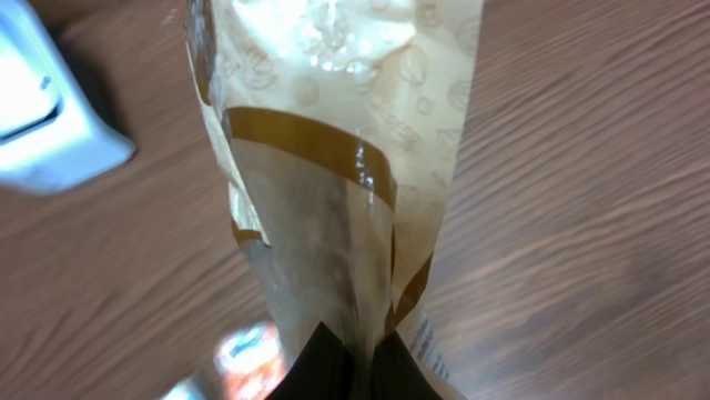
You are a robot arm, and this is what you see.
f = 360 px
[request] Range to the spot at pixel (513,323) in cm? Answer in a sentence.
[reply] The camera sees the spot at pixel (513,323) at a depth of 30.2 cm.
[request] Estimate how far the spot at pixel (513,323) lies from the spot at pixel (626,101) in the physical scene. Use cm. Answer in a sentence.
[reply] From the spot at pixel (626,101) to the spot at pixel (513,323) it is 21.9 cm.
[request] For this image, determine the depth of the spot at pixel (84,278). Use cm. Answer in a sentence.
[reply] The depth of the spot at pixel (84,278) is 32.4 cm.
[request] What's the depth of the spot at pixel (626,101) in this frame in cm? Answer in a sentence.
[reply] The z-distance from the camera to the spot at pixel (626,101) is 31.5 cm.
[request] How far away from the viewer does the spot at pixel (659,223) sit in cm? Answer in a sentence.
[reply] The depth of the spot at pixel (659,223) is 30.4 cm.
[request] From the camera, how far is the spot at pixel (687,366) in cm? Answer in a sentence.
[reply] The distance from the camera to the spot at pixel (687,366) is 29.3 cm.
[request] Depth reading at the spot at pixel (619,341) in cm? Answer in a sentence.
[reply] The photo places the spot at pixel (619,341) at a depth of 29.7 cm.
